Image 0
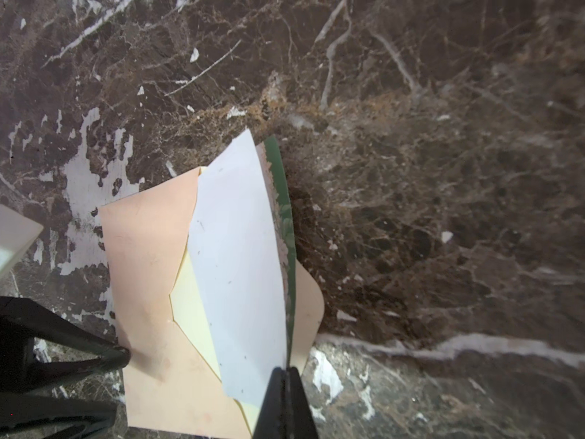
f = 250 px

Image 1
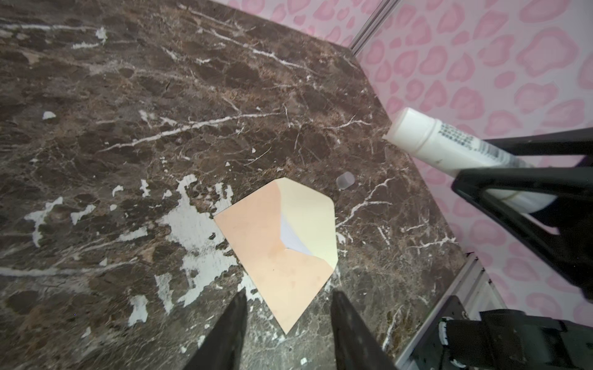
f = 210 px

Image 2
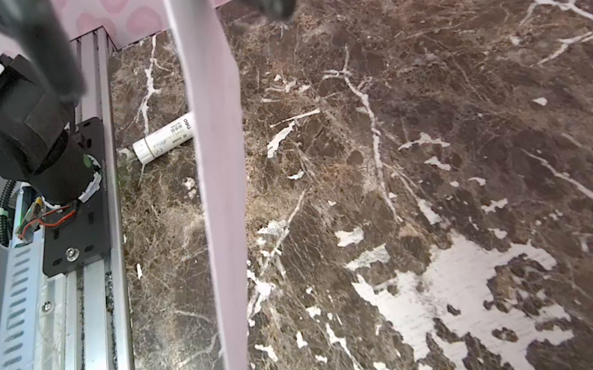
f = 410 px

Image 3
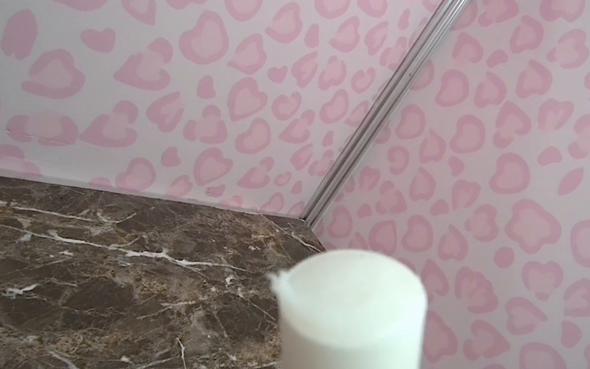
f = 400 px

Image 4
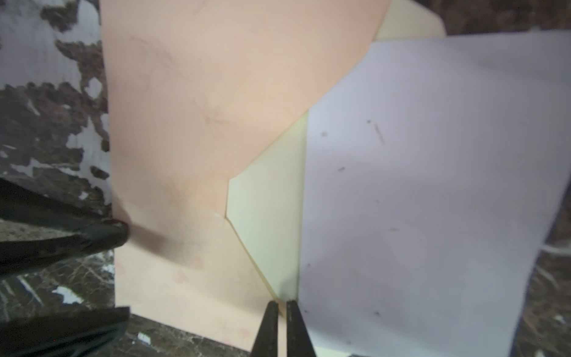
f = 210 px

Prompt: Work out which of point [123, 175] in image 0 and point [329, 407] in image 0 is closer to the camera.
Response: point [329, 407] in image 0

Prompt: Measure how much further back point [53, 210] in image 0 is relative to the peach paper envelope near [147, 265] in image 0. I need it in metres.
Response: 0.042

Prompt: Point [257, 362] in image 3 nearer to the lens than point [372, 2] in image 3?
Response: Yes.

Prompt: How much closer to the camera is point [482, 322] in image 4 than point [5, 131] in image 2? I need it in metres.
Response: 0.220

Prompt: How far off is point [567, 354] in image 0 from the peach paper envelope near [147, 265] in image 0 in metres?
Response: 0.229

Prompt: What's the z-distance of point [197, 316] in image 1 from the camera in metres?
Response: 0.214

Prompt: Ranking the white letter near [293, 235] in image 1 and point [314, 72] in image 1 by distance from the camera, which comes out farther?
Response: point [314, 72] in image 1

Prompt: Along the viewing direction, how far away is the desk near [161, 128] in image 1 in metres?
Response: 0.274

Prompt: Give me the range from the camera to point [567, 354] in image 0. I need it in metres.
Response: 0.101

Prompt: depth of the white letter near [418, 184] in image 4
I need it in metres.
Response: 0.081

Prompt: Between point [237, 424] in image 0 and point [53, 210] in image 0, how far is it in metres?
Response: 0.234

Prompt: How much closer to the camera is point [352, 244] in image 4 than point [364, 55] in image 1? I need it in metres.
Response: 0.661

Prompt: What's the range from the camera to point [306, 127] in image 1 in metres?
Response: 0.427

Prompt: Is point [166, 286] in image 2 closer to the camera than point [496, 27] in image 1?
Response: Yes.

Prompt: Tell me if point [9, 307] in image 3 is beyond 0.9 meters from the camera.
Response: No.

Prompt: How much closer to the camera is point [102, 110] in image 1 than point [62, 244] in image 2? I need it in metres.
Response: 0.147

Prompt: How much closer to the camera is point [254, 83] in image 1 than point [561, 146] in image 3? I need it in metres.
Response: 0.235

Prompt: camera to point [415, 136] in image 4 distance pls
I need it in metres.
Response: 0.077

